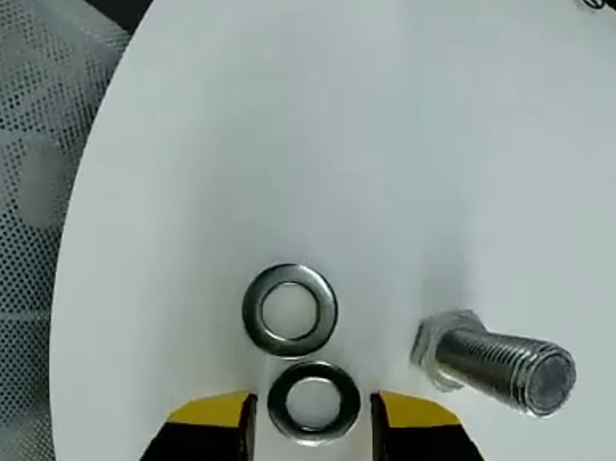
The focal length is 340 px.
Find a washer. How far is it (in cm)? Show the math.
Position in the image: (272, 344)
Edge pixels: (242, 310), (336, 310)
Size in pixels = 336 − 242 = 94 px
Actual size ≈ 3.6 cm
Distance from the camera = focal length × actual size ÷ size in pixels = 340 × 3.6 ÷ 94 = 13.0 cm
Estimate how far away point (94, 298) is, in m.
0.133
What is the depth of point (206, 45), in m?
0.150
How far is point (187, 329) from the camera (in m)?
0.129
